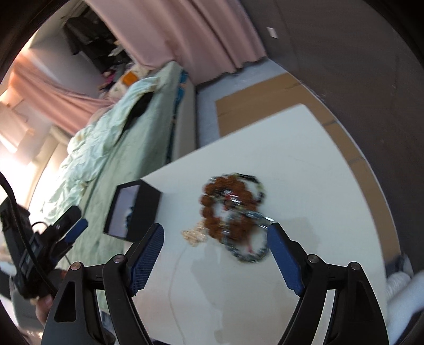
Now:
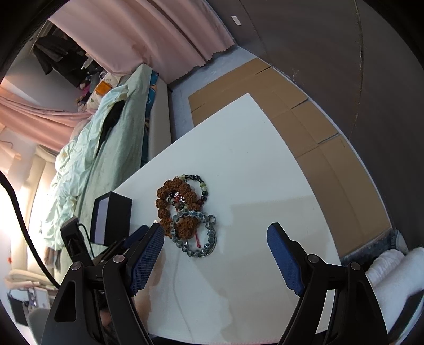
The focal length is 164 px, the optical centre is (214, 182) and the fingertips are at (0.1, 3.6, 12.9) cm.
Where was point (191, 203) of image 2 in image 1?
[248, 204]
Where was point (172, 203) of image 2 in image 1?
[221, 201]
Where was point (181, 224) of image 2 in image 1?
[237, 225]
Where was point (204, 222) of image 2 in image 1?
[263, 225]
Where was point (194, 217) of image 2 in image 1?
[253, 218]
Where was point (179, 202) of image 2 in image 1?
[230, 201]
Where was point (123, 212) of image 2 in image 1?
[150, 205]
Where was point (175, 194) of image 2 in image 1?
[224, 192]
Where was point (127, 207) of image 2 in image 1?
[155, 200]
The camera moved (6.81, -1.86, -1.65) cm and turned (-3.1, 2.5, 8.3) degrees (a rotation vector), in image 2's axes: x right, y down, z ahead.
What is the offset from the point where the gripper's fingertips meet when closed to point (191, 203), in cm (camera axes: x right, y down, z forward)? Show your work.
Same point in image 1: (248, 204)
Lens distortion: small
Corrected for the turn = (248, 204) rotated by (3.1, -2.5, -8.3) degrees = (243, 190)
Shift in x = 243 - 191 = 52 px
Pixels from centre = 243 - 214 = 29 px
Depth = (focal length * move right - pixels from centre * move ahead) / shift = (164 * 6.81 - 29 * (-1.65)) / 52 = (1116.84 - (-47.85)) / 52 = 1164.69 / 52 = 22.4 cm
Right of the camera = (x - centre x) * depth / focal length = (191 - 214) * 22.4 / 164 = -3.1 cm
Down from the camera = (y - centre y) * depth / focal length = (203 - 182) * 22.4 / 164 = 2.9 cm
Offset = (right, down, depth) - fingertips = (-3.1, 2.9, 22.4) - (0.1, 3.6, 12.9) = (-3.2, -0.7, 9.5) cm
Between the fingers? no
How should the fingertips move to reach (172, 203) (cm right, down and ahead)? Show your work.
Same point in image 1: (221, 201)
Lens distortion: small
Corrected for the turn = (221, 201) rotated by (3.1, -2.5, -8.3) degrees = (216, 191)
Shift in x = 216 - 172 = 44 px
Pixels from centre = 216 - 214 = 2 px
Depth = (focal length * move right - pixels from centre * move ahead) / shift = (164 * 6.81 - 2 * (-1.65)) / 44 = (1116.84 - (-3.3)) / 44 = 1120.14 / 44 = 25.5 cm
Right of the camera: about -6.8 cm
Down from the camera: about 3.3 cm
Offset = (right, down, depth) - fingertips = (-6.8, 3.3, 25.5) - (0.1, 3.6, 12.9) = (-6.9, -0.3, 12.6) cm
Between the fingers? no
